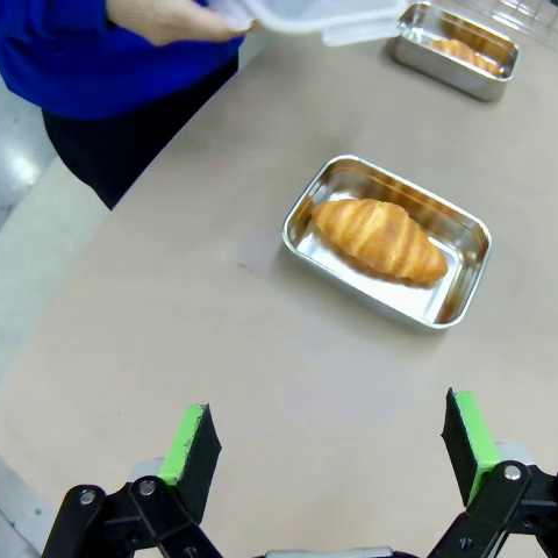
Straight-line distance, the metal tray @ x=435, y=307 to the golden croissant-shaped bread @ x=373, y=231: 10.0 cm.
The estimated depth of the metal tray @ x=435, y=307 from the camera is 42.0 cm.
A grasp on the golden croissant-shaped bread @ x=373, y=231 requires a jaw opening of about 6.8 cm.
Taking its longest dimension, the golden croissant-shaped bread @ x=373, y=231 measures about 14.5 cm.
